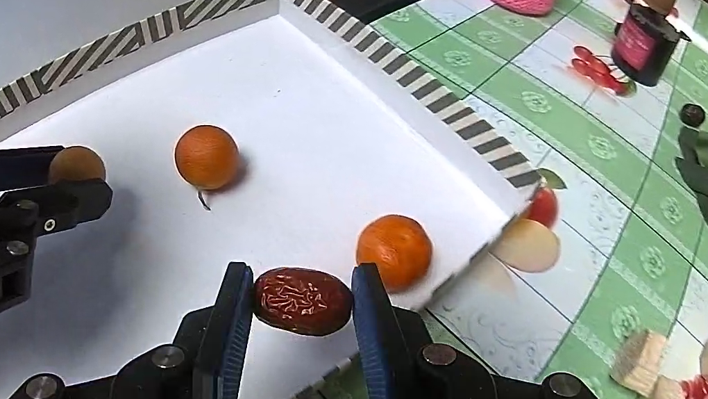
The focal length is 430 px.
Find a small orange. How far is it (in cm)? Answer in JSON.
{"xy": [394, 251], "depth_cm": 16.6}
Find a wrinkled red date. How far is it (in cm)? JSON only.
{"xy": [302, 300], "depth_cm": 11.1}
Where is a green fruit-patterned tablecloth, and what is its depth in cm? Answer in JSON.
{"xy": [552, 104], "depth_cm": 26.5}
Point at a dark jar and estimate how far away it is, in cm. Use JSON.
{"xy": [643, 45], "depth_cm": 26.6}
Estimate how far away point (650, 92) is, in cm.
27.9
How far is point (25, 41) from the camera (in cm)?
181.0
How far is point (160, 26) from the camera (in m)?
0.253
